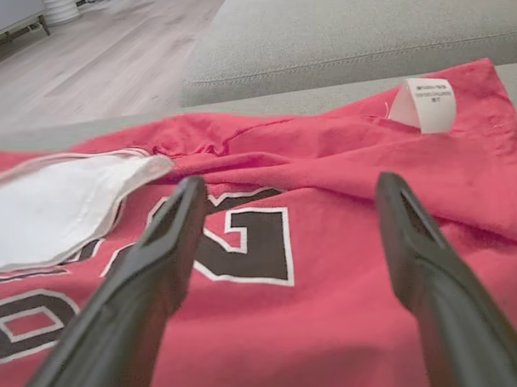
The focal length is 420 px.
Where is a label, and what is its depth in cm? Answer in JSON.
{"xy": [423, 106], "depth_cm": 22.4}
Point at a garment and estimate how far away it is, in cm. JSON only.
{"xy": [290, 347], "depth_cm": 12.2}
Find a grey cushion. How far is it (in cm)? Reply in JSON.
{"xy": [351, 11], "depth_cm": 63.2}
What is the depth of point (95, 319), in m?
0.067
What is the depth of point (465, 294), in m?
0.070
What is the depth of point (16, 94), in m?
1.808
